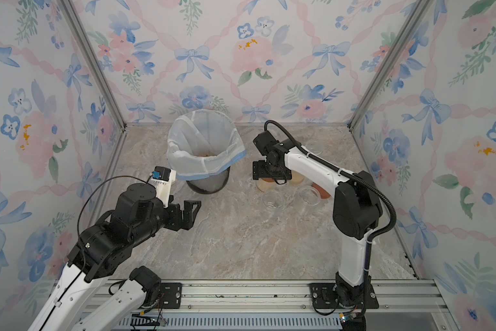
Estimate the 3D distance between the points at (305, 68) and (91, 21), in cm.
85.4
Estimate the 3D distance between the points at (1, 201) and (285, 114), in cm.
111.9
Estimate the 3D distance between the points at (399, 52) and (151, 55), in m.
0.973
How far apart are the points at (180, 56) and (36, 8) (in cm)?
46.5
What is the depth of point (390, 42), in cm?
93.7
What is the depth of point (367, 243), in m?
0.561
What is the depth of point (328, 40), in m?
0.940
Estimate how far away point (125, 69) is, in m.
1.029
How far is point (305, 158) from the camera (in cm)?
62.8
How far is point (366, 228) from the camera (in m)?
0.539
